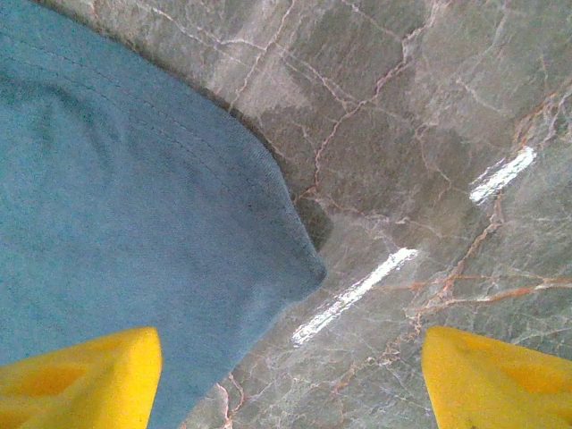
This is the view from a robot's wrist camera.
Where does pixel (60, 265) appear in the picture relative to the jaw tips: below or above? above
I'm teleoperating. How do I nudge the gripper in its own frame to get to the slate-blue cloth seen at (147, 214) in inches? 2.1 inches left, 0.6 inches up, 1.8 inches forward
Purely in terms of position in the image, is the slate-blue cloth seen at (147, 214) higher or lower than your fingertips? higher
